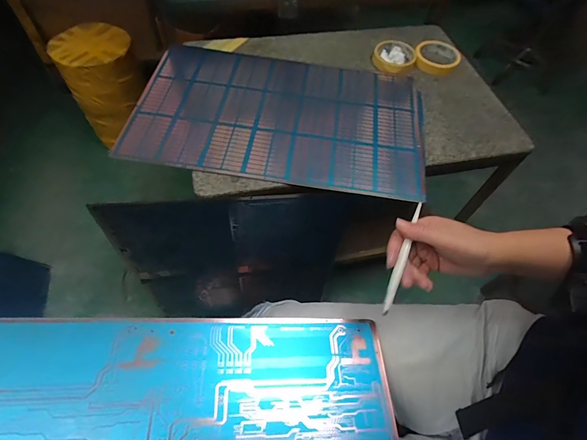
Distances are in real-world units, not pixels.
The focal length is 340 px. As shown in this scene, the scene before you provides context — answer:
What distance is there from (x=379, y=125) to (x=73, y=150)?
3.531 ft

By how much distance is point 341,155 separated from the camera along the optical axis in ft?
1.883

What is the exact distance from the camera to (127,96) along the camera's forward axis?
3.271 feet

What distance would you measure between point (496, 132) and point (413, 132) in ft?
0.563

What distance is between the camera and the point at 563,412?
305 millimetres

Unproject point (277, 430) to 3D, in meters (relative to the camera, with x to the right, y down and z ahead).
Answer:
(-0.017, 0.222, 0.358)

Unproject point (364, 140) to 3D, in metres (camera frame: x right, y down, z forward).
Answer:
(0.126, -0.140, 0.598)

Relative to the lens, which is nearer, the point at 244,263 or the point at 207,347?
the point at 207,347

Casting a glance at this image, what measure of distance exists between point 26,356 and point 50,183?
0.957 m

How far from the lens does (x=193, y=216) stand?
1.826ft

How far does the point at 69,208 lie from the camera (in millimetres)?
1000

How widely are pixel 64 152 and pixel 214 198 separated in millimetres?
964

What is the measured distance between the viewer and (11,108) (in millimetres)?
1181

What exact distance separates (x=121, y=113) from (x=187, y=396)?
3.078 ft

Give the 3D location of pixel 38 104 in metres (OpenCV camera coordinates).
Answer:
(-0.918, -0.417, 1.212)

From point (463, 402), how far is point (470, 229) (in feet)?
0.709

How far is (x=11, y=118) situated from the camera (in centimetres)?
119.0

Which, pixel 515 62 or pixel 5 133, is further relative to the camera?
pixel 515 62

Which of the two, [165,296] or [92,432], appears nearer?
[92,432]

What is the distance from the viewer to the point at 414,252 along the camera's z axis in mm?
405

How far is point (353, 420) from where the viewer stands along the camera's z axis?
1.230 ft

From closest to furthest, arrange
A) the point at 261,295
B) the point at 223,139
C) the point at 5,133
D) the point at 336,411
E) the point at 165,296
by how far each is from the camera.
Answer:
1. the point at 336,411
2. the point at 223,139
3. the point at 165,296
4. the point at 261,295
5. the point at 5,133

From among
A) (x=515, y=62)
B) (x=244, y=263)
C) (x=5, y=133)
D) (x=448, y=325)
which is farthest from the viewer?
(x=515, y=62)
